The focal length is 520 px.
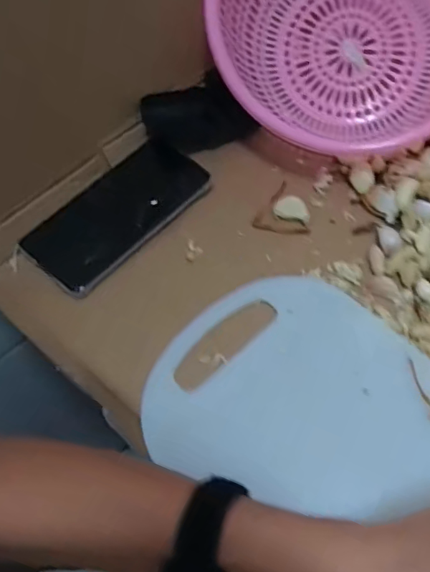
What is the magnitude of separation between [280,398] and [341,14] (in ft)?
1.30

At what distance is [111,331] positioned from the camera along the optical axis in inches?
17.71

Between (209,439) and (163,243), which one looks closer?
(209,439)

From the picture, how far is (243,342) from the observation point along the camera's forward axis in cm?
42.2

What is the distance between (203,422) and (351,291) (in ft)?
0.55

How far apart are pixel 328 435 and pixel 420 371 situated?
9.0cm

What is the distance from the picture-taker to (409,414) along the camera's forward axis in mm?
376

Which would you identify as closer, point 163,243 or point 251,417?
point 251,417

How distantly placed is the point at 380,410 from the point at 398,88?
331mm

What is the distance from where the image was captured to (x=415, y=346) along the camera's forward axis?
40.7cm

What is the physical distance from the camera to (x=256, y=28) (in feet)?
1.78

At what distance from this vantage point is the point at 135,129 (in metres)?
0.52

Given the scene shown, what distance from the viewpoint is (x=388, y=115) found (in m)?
0.52

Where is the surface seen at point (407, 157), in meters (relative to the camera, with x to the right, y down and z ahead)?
(0.184, -0.121, 0.490)

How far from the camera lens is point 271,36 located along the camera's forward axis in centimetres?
54.9

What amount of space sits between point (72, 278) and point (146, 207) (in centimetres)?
9.4

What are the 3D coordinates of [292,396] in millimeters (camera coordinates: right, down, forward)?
(61, 86, 396)

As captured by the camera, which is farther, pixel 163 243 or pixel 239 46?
pixel 239 46

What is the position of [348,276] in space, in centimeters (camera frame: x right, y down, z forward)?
(11.7, -0.7, 44.7)

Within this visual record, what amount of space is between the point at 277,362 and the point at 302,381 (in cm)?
2.5

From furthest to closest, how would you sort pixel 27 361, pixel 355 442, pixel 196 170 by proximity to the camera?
pixel 27 361, pixel 196 170, pixel 355 442

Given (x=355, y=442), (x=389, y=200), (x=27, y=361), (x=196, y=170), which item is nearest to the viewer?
(x=355, y=442)

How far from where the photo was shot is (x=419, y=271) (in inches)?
17.27
